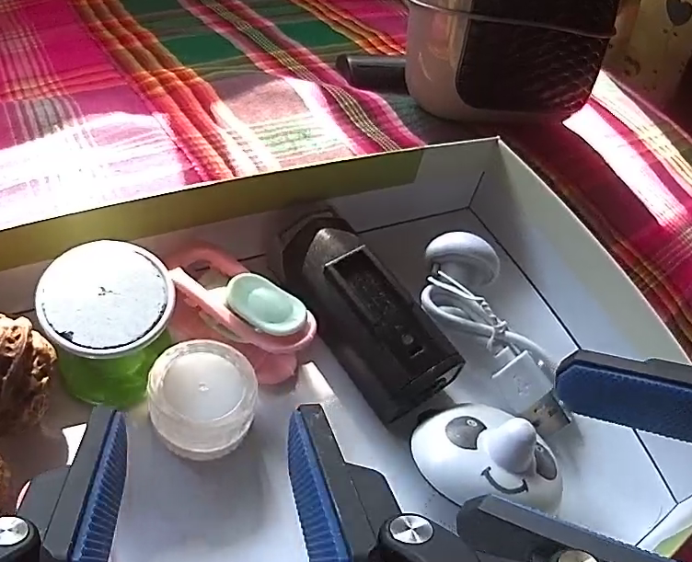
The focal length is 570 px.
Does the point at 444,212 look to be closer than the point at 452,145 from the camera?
No

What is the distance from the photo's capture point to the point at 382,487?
9.5 centimetres

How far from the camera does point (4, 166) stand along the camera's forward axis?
192 mm

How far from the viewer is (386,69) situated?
0.948 ft

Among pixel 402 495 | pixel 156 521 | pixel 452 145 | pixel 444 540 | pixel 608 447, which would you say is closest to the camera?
pixel 444 540

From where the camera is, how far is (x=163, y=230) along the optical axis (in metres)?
0.156

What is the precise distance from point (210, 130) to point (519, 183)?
0.428ft

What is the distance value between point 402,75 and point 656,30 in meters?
0.708

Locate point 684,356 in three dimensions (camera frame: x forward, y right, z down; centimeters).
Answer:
(15.5, 10.8, 2.3)

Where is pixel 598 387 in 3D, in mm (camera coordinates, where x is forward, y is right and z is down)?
(139, 69, 27)

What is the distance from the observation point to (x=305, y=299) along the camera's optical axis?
17.0 cm

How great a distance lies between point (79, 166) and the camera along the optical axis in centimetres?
20.2

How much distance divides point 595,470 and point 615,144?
0.744 ft

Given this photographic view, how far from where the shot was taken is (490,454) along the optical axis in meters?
0.133

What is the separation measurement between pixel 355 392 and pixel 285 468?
3.2cm

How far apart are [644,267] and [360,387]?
0.163 metres

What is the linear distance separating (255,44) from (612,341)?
0.242 m

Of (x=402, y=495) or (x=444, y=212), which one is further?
(x=444, y=212)

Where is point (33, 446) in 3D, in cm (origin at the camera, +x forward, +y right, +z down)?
(12.6, -7.9, 4.4)

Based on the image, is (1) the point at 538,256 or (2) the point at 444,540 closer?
(2) the point at 444,540

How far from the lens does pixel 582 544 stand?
9.5 centimetres

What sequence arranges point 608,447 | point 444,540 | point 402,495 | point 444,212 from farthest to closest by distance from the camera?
1. point 444,212
2. point 608,447
3. point 402,495
4. point 444,540

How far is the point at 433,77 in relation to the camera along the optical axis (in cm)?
25.5
